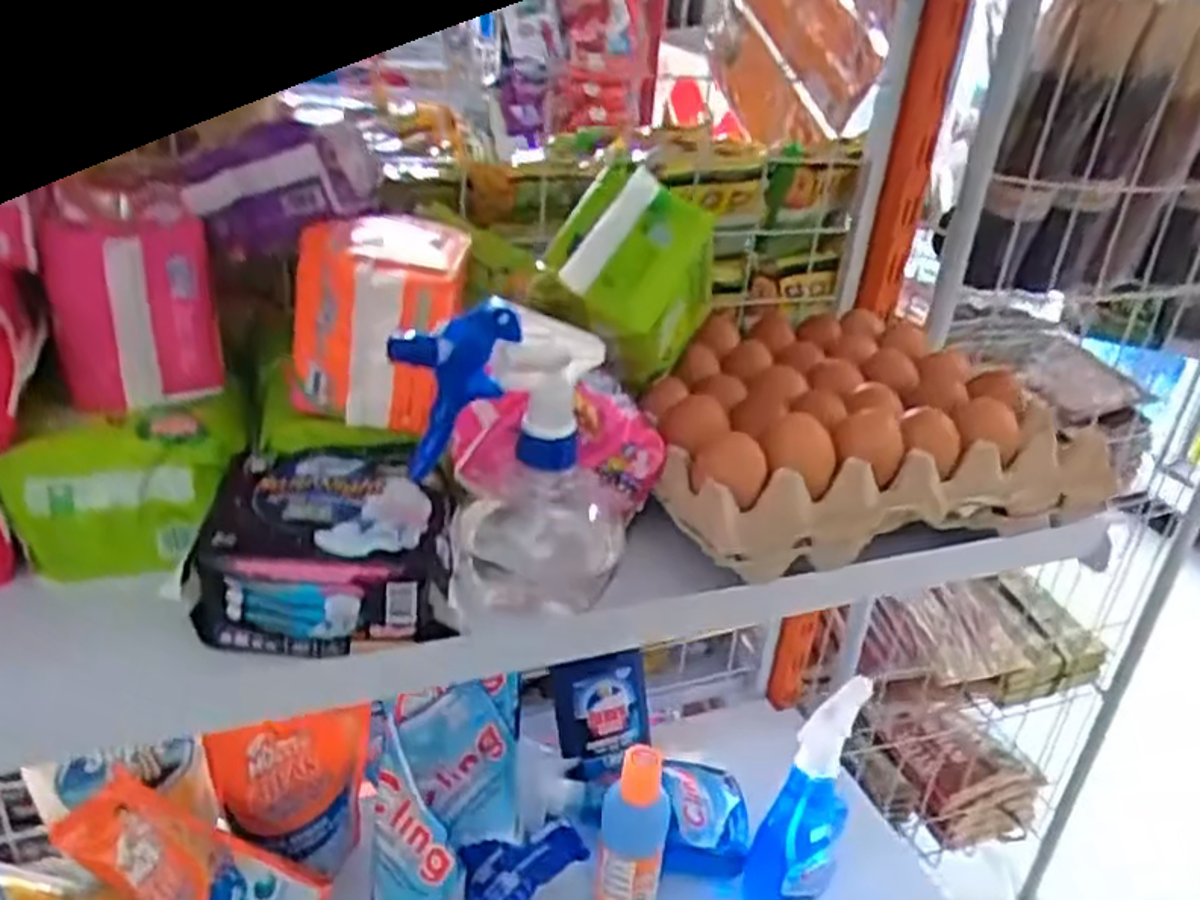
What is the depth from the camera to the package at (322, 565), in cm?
50.0
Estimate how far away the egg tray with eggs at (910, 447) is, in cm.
66.4
